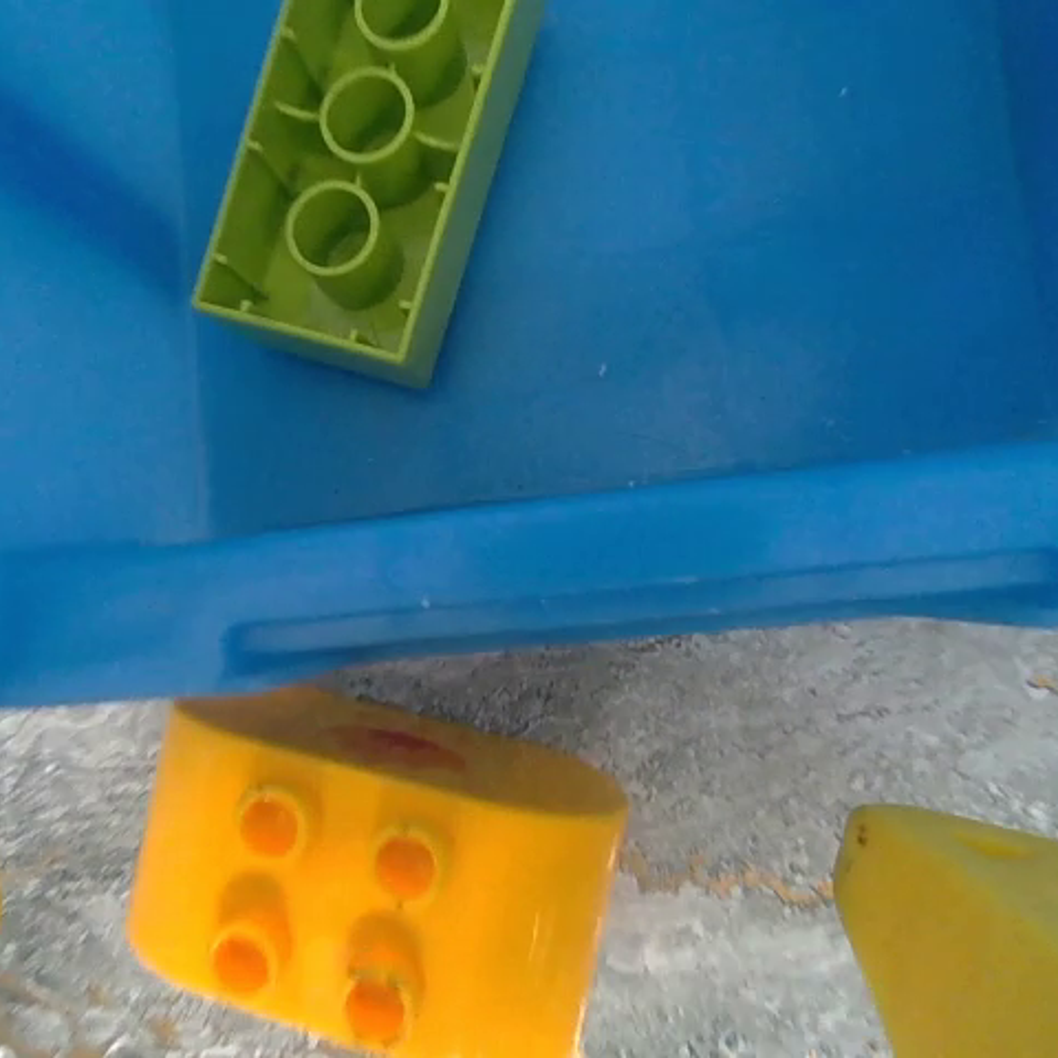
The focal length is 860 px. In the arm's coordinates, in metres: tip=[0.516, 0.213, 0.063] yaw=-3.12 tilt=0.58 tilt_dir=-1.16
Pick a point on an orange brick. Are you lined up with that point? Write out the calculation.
Orange brick: pixel (371, 865)
Spot straight below the gripper: (417, 854)
Offset right in the image ≈ -0.005 m
Offset up in the image ≈ -0.001 m
Image right, in the arm's axes = (cos(yaw), sin(yaw)) = (cos(-3.12), sin(-3.12)) = (-1.000, -0.022)
Image up, in the arm's axes = (-sin(yaw), cos(yaw)) = (0.022, -1.000)
Move = offset right × image right + offset up × image up = -0.005 × (-1.000, -0.022) + (-0.001) × (0.022, -1.000) = (0.005, 0.001) m
Goal = tip + move = (0.516, 0.213) + (0.005, 0.001) = (0.521, 0.214) m
Distance to move = √(0.005² + 0.001²) = 0.005 m
Lined up (within 0.02 m)? 0.005 < 0.02, so yes
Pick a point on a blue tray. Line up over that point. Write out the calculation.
Blue tray: pixel (624, 578)
Spot straight below the gripper: (417, 854)
Offset right in the image ≈ 0.023 m
Offset up in the image ≈ 0.030 m
Image right, in the arm's axes = (cos(yaw), sin(yaw)) = (cos(-3.12), sin(-3.12)) = (-1.000, -0.022)
Image up, in the arm's axes = (-sin(yaw), cos(yaw)) = (0.022, -1.000)
Move = offset right × image right + offset up × image up = 0.023 × (-1.000, -0.022) + 0.030 × (0.022, -1.000) = (-0.022, -0.031) m
Goal = tip + move = (0.516, 0.213) + (-0.022, -0.031) = (0.494, 0.182) m
Distance to move = √((-0.022)² + (-0.031)²) = 0.038 m
Already lined up (within 0.02 m)? 0.038 ≥ 0.02, so no
